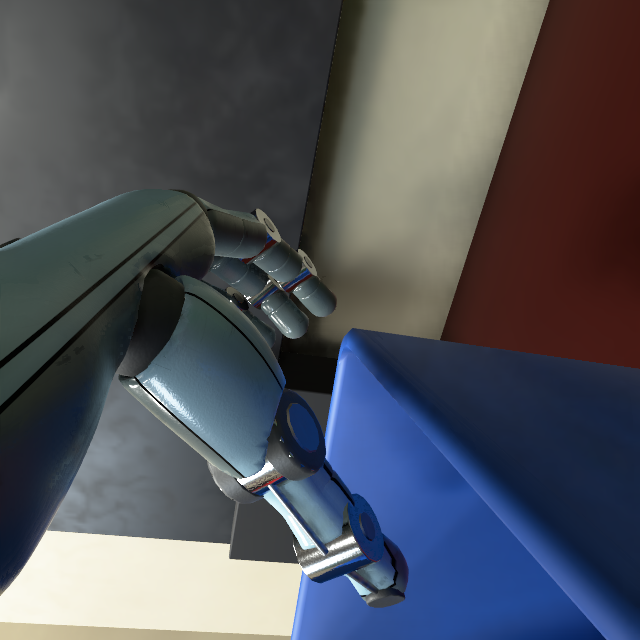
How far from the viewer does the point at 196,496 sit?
542 millimetres

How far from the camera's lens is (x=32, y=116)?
374 millimetres

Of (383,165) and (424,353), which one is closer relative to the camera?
(424,353)

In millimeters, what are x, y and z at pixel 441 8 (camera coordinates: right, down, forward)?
(104, -266, 420)

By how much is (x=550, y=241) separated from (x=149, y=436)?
41.3cm

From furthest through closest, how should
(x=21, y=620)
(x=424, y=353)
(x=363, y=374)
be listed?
(x=21, y=620) → (x=363, y=374) → (x=424, y=353)

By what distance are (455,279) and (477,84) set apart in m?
0.188

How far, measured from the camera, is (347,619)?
19.9 centimetres

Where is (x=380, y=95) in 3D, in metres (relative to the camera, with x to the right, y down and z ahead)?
(0.055, -0.203, 0.445)

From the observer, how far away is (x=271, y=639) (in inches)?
62.82

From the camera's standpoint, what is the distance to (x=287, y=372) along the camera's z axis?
18.29 inches

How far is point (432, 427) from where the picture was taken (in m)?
0.090

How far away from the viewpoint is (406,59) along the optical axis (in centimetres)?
43.5

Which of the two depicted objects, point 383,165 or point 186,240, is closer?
point 186,240

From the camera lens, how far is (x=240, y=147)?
394 millimetres

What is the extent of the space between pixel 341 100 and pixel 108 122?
0.653 ft

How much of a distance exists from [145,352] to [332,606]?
0.150 metres

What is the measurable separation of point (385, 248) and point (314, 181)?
100mm

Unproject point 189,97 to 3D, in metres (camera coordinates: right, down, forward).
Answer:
(-0.100, -0.170, 0.376)

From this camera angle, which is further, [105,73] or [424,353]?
[105,73]

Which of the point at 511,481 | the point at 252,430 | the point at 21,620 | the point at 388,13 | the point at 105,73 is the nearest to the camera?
the point at 511,481

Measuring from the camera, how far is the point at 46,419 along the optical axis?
0.065 m

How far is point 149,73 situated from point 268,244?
0.246m
